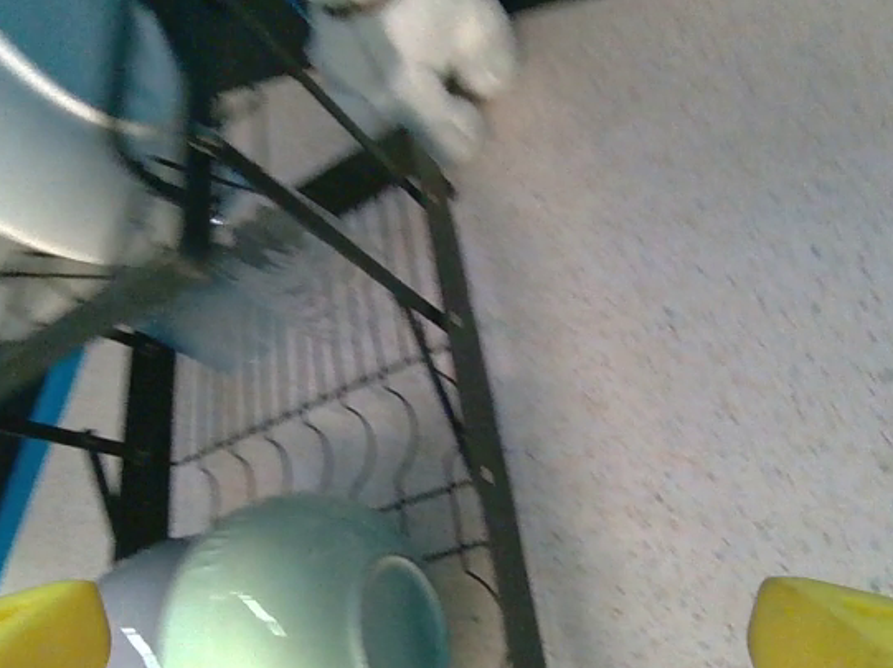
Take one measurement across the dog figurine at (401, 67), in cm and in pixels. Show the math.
True size: about 15.0 cm
Edge pixels: (314, 67), (515, 67)
Size in pixels = 515 - 314 = 201 px
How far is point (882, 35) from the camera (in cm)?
35.5
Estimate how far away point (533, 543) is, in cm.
36.6
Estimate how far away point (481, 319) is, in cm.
43.6
